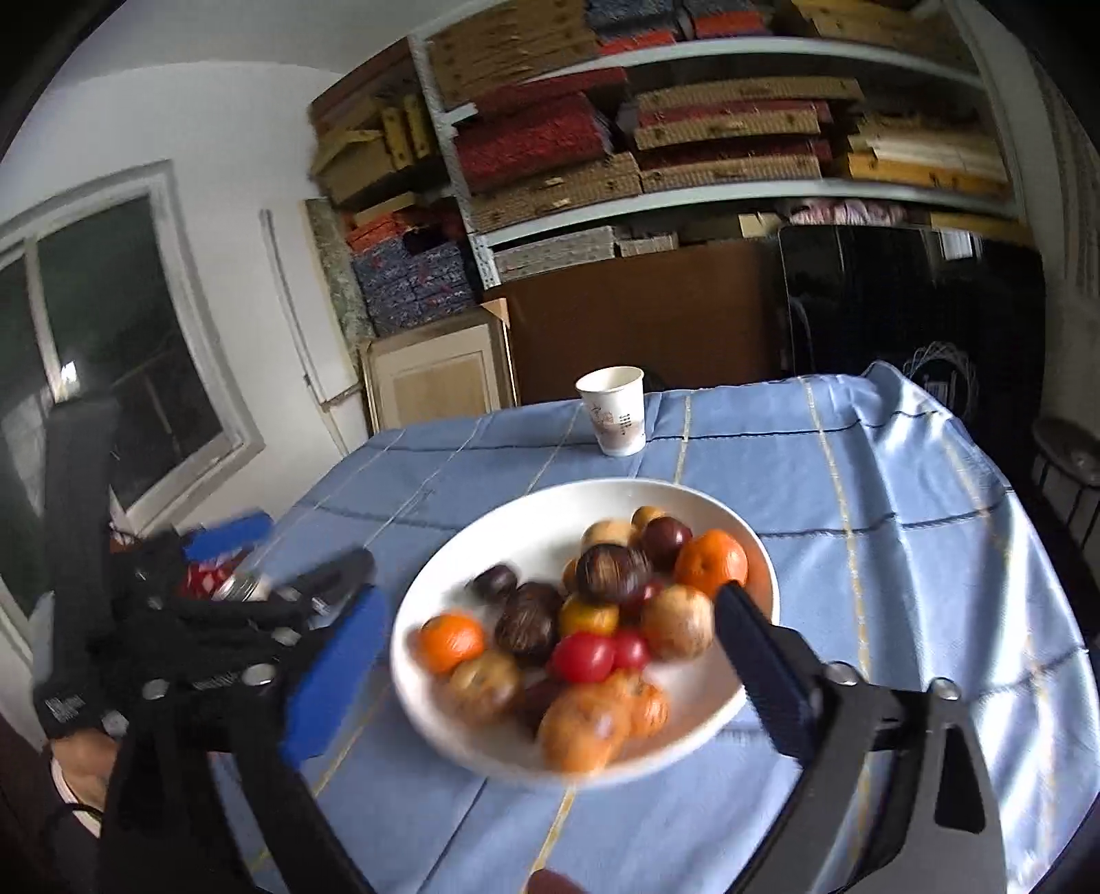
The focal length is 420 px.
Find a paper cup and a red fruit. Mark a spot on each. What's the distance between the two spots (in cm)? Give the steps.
Paper cup: pixel (612, 399), depth ≈ 42.8 cm
Red fruit: pixel (582, 656), depth ≈ 20.0 cm
Difference in the image plane ≈ 17.3 cm
Depth difference = 42.8 - 20.0 = 22.8 cm
Total distance = sqrt(difference in the image plane^2 + depth difference^2) = sqrt(17.3^2 + 22.8^2) = 28.6 cm
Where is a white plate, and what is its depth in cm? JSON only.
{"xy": [533, 532], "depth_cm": 36.0}
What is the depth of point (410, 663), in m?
0.245
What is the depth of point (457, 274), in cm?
138.9
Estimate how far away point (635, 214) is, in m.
1.127
